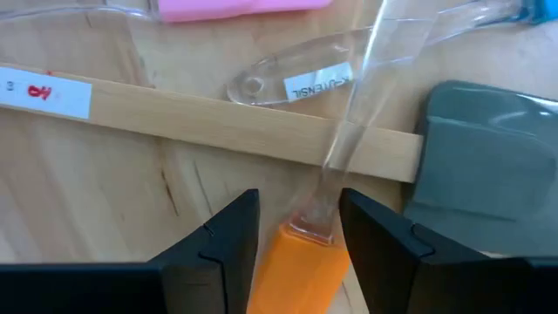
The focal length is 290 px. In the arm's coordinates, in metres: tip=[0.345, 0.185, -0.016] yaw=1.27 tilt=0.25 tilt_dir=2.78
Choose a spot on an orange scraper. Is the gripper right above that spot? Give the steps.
Orange scraper: pixel (301, 272)
Going straight down, the gripper lands at: (304, 204)
Gap right in the picture ≈ -0.003 m
Gap up in the picture ≈ -0.021 m
Picture right, in the arm's axes = (cos(yaw), sin(yaw)) = (cos(1.27), sin(1.27)) = (0.296, 0.955)
Picture up, in the arm's axes = (-sin(yaw), cos(yaw)) = (-0.955, 0.296)
Move = gap right × picture right + gap up × picture up = -0.003 × (0.296, 0.955) + (-0.021) × (-0.955, 0.296) = (0.019, -0.009) m
New position = tip + move = (0.345, 0.185) + (0.019, -0.009) = (0.364, 0.176) m
Length of the move = √(0.019² + (-0.009)²) = 0.021 m
Lined up (within 0.02 m)? 0.021 ≥ 0.02, so no
